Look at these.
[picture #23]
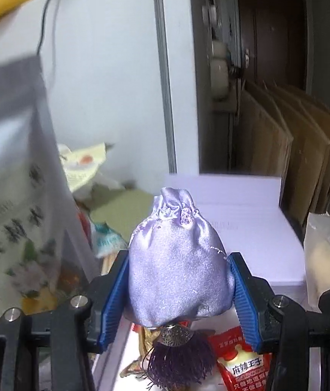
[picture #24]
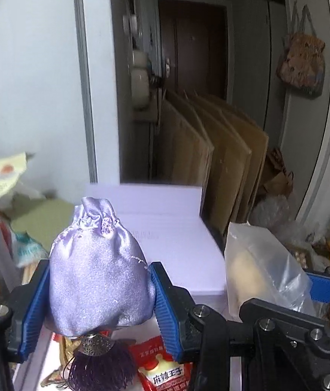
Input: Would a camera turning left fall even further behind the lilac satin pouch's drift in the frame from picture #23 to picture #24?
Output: no
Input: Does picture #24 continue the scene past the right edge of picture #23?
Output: yes
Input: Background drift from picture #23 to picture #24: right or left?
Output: left
